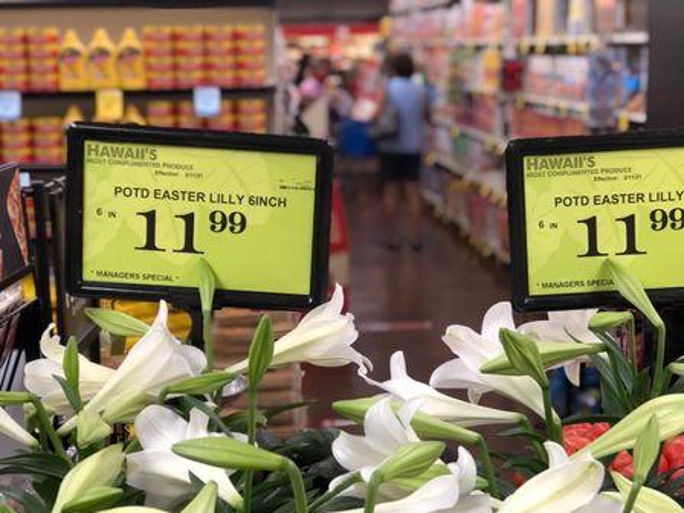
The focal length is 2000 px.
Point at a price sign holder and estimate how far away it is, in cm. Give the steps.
Location: (197, 214)
Edges: (66, 202), (329, 226)
Size in pixels = sqrt((329 - 66)^2 + (226 - 202)^2) = 264 px
Real size ≈ 20.0 cm
Distance = focal length * real size / size in pixels = 2000 * 20.0 / 264 = 151.5 cm
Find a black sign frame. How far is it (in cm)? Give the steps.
Location: (219, 144)
Edges: (66, 199), (329, 226)
Size in pixels = sqrt((329 - 66)^2 + (226 - 199)^2) = 264 px
Real size ≈ 20.0 cm
Distance = focal length * real size / size in pixels = 2000 * 20.0 / 264 = 151.5 cm
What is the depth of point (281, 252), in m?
1.515
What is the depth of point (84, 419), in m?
1.291
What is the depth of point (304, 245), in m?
1.513
